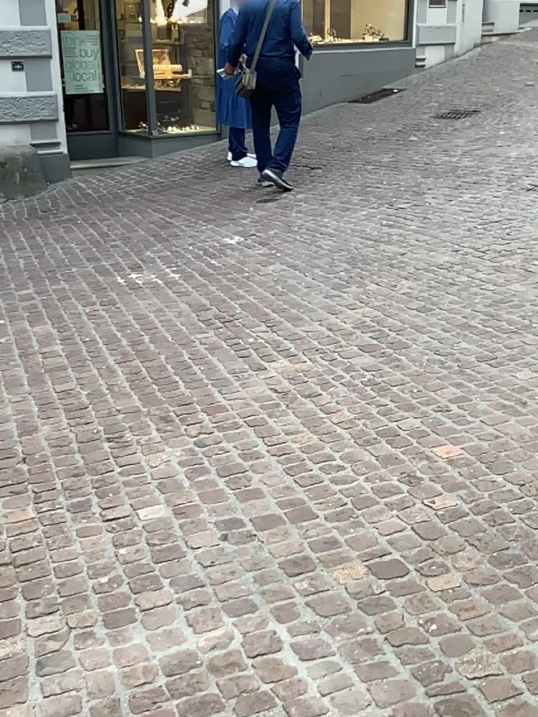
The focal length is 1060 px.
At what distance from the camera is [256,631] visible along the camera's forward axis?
2645mm

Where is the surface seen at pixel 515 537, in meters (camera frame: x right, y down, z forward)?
(0.71, 0.52, 2.99)

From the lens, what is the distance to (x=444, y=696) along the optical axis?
2.30m

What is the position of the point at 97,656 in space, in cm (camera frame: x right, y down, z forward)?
(-43, 74, 262)

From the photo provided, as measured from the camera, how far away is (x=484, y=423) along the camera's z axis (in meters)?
3.84

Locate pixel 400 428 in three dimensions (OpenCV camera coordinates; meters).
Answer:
(0.49, 0.26, 3.87)

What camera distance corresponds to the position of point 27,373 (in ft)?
16.3

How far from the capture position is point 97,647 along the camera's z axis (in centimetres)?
266

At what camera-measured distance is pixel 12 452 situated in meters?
4.04

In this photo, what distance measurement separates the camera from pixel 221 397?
4375 millimetres

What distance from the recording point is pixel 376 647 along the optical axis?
2.52 metres

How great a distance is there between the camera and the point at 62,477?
3.76 meters
